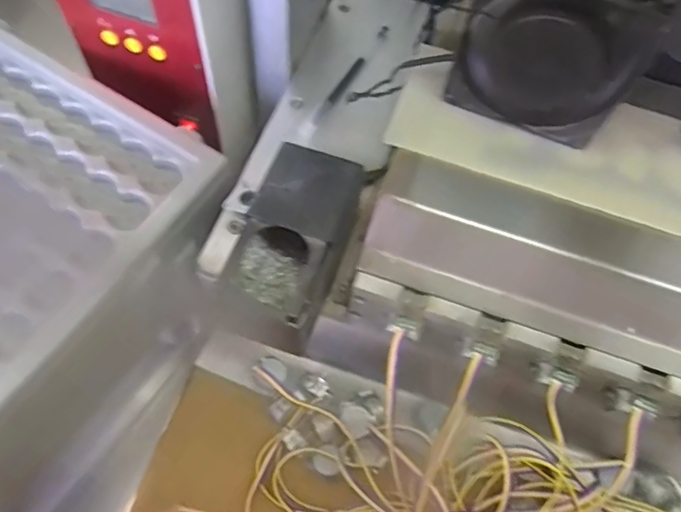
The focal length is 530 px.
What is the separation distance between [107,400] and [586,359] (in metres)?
0.347

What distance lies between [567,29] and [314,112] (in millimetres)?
206

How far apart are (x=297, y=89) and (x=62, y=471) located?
35.6cm

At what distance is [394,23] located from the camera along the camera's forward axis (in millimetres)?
487

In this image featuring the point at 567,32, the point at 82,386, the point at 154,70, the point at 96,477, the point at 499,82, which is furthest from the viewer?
the point at 96,477

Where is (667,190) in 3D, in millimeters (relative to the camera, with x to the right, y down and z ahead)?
(193, -39, 313)

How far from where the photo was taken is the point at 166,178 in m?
0.400

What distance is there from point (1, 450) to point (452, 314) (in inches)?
11.05

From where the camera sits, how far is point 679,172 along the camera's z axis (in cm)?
31.7

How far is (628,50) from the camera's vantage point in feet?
0.874

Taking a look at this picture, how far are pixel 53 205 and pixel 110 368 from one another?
12.4 centimetres

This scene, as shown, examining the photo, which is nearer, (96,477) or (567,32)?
(567,32)

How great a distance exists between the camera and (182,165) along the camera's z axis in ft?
1.304

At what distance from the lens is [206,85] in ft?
1.371

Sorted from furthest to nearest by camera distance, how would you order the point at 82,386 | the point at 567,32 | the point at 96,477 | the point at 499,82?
1. the point at 96,477
2. the point at 82,386
3. the point at 499,82
4. the point at 567,32

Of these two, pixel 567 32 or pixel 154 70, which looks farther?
pixel 154 70

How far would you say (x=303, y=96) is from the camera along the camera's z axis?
17.50 inches

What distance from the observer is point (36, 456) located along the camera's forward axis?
0.362 meters

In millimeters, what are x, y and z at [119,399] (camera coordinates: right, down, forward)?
(-183, 119, 441)

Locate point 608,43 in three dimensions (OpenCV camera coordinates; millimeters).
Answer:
(135, -107, 268)

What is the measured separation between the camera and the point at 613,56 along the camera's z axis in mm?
272

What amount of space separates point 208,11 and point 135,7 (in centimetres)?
5.1
